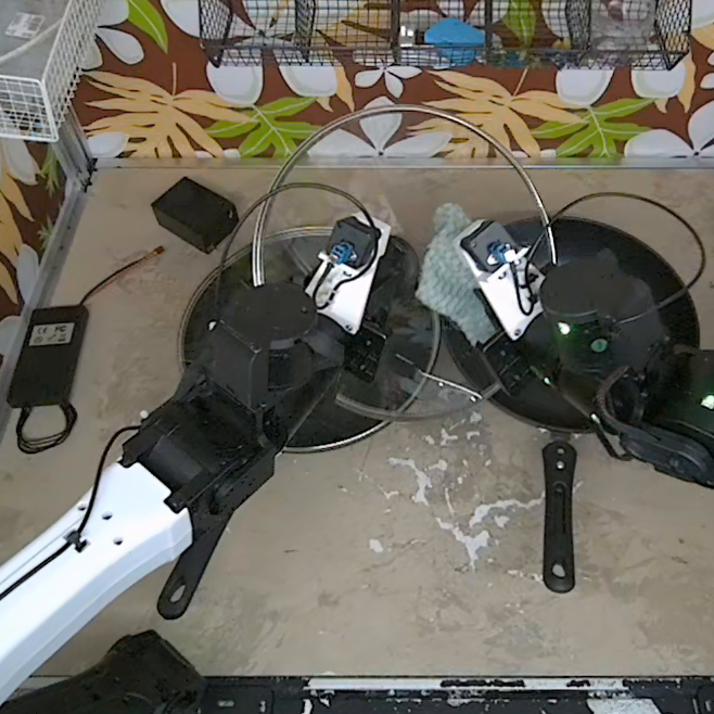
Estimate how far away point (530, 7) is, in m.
1.052
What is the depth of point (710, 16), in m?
1.067
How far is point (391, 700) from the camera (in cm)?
77.8
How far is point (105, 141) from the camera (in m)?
1.244
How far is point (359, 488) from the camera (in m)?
0.911
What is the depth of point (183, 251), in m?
1.124
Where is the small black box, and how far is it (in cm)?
(212, 217), 111.6 cm
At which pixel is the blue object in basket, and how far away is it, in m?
(458, 39), 0.952 m
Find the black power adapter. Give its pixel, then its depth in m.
(50, 358), 1.001 m
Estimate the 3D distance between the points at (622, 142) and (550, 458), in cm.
59.1
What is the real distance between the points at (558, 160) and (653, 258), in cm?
31.5
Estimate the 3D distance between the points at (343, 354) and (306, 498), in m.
0.347
